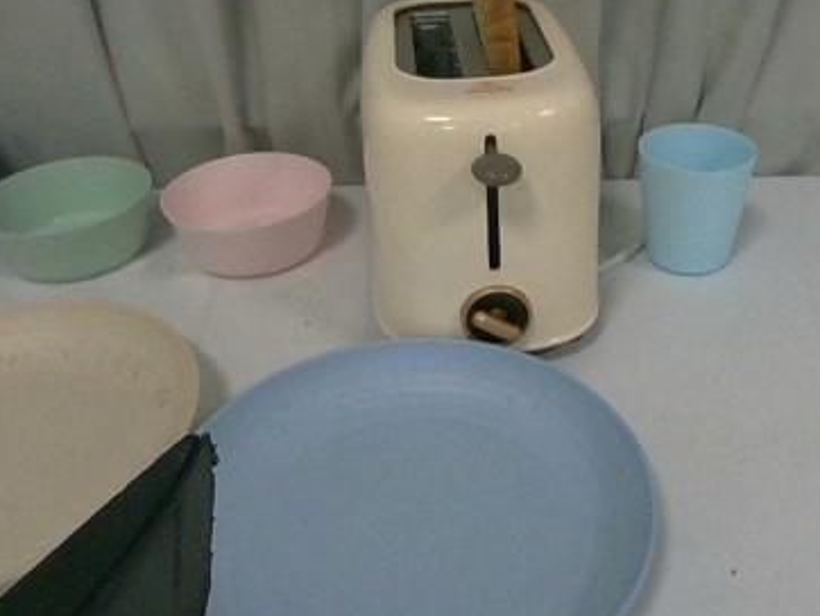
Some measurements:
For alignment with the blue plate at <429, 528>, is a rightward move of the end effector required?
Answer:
no
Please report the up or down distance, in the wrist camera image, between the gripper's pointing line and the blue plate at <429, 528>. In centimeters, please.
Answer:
down 25.6 cm
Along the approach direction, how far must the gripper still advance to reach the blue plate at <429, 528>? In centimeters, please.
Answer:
about 21.7 cm
